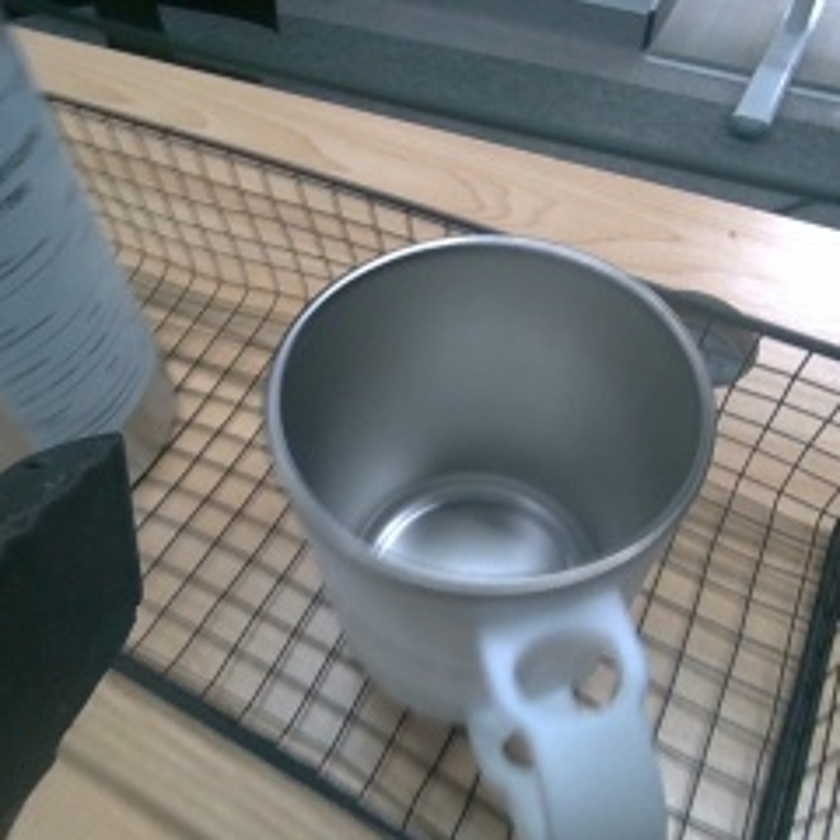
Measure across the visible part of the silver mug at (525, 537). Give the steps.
Actual size: about 6.2 cm
Edge pixels: (309, 537), (670, 537)
Apparent size = 670 - 309 = 361 px
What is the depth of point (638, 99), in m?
1.483
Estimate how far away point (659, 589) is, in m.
0.229
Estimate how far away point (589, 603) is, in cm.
13.0
